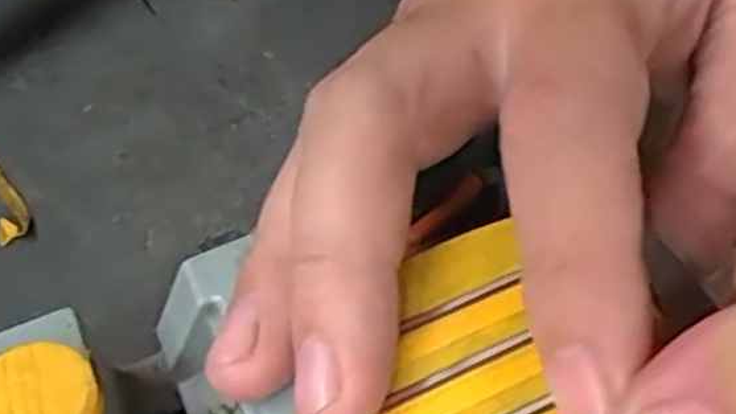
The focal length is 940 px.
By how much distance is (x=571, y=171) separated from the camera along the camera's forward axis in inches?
6.02

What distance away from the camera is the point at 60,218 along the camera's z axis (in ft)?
0.849

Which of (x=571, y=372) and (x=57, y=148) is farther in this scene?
(x=57, y=148)

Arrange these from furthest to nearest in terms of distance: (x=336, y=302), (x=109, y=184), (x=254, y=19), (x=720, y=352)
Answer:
(x=254, y=19) → (x=109, y=184) → (x=336, y=302) → (x=720, y=352)

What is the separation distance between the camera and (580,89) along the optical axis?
157mm

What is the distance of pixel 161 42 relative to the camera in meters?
0.298

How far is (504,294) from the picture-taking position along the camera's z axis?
170 mm

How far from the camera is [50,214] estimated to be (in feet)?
0.851

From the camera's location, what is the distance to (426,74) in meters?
0.174

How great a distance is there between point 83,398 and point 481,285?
0.073m

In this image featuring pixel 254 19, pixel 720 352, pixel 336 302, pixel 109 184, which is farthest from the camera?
pixel 254 19

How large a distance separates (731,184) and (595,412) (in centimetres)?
6.5

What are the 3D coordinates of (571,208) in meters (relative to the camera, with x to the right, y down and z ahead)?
(0.033, 0.000, 0.152)

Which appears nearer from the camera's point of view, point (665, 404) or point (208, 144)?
point (665, 404)

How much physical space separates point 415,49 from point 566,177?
1.59 inches

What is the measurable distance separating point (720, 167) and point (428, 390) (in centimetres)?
7.6

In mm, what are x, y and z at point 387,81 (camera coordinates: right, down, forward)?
(4, -23, 170)

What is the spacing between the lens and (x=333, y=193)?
0.163 m

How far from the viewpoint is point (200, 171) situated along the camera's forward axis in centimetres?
26.6

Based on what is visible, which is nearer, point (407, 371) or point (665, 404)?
point (665, 404)

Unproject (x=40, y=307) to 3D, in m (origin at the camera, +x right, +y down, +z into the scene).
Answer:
(-0.085, 0.026, 0.244)
